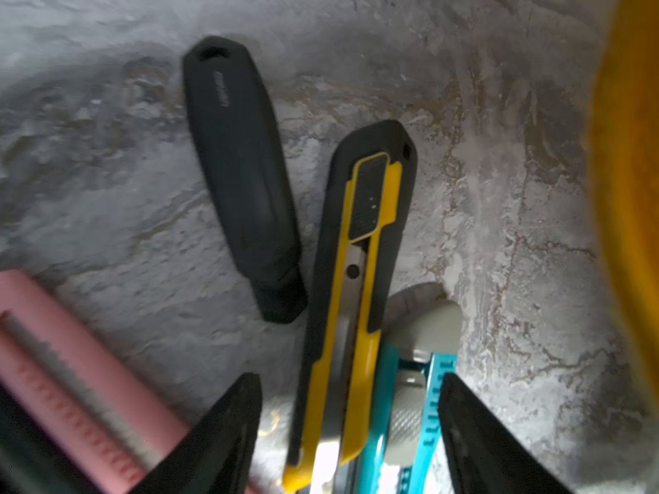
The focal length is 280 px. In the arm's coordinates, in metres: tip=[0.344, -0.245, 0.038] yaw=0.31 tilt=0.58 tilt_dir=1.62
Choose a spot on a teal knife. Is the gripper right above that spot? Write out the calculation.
Teal knife: at (411, 406)
Spot straight below the gripper: (348, 381)
Gap right in the image ≈ 0.026 m
Gap up in the image ≈ -0.011 m
Image right, in the arm's axes = (cos(yaw), sin(yaw)) = (cos(0.31), sin(0.31)) = (0.952, 0.305)
Image up, in the arm's axes = (-sin(yaw), cos(yaw)) = (-0.305, 0.952)
Move = gap right · image right + gap up · image up = 0.026 · (0.952, 0.305) + (-0.011) · (-0.305, 0.952) = (0.028, -0.003) m
New position = tip + move = (0.344, -0.245) + (0.028, -0.003) = (0.372, -0.248) m
Distance to move = √(0.028² + (-0.003)²) = 0.028 m
Lined up (within 0.02 m)? 0.028 ≥ 0.02, so no
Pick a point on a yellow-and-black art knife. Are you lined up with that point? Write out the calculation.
Yellow-and-black art knife: at (359, 240)
Spot straight below the gripper: (348, 381)
Gap right in the image ≈ 0.004 m
Gap up in the image ≈ 0.049 m
Image right, in the arm's axes = (cos(yaw), sin(yaw)) = (cos(0.31), sin(0.31)) = (0.952, 0.305)
Image up, in the arm's axes = (-sin(yaw), cos(yaw)) = (-0.305, 0.952)
Move = gap right · image right + gap up · image up = 0.004 · (0.952, 0.305) + 0.049 · (-0.305, 0.952) = (-0.011, 0.048) m
New position = tip + move = (0.344, -0.245) + (-0.011, 0.048) = (0.333, -0.197) m
Distance to move = √((-0.011)² + 0.048²) = 0.049 m
Lined up (within 0.02 m)? 0.049 ≥ 0.02, so no
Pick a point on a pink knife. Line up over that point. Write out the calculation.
Pink knife: at (59, 364)
Spot straight below the gripper: (348, 381)
Gap right in the image ≈ -0.104 m
Gap up in the image ≈ 0.007 m
Image right, in the arm's axes = (cos(yaw), sin(yaw)) = (cos(0.31), sin(0.31)) = (0.952, 0.305)
Image up, in the arm's axes = (-sin(yaw), cos(yaw)) = (-0.305, 0.952)
Move = gap right · image right + gap up · image up = -0.104 · (0.952, 0.305) + 0.007 · (-0.305, 0.952) = (-0.101, -0.025) m
New position = tip + move = (0.344, -0.245) + (-0.101, -0.025) = (0.243, -0.270) m
Distance to move = √((-0.101)² + (-0.025)²) = 0.104 m
Already lined up (within 0.02 m)? 0.104 ≥ 0.02, so no
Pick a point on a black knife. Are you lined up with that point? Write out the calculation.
Black knife: at (239, 171)
Spot straight below the gripper: (348, 381)
Gap right in the image ≈ -0.041 m
Gap up in the image ≈ 0.073 m
Image right, in the arm's axes = (cos(yaw), sin(yaw)) = (cos(0.31), sin(0.31)) = (0.952, 0.305)
Image up, in the arm's axes = (-sin(yaw), cos(yaw)) = (-0.305, 0.952)
Move = gap right · image right + gap up · image up = -0.041 · (0.952, 0.305) + 0.073 · (-0.305, 0.952) = (-0.061, 0.057) m
New position = tip + move = (0.344, -0.245) + (-0.061, 0.057) = (0.283, -0.188) m
Distance to move = √((-0.061)² + 0.057²) = 0.083 m
Lined up (within 0.02 m)? 0.083 ≥ 0.02, so no
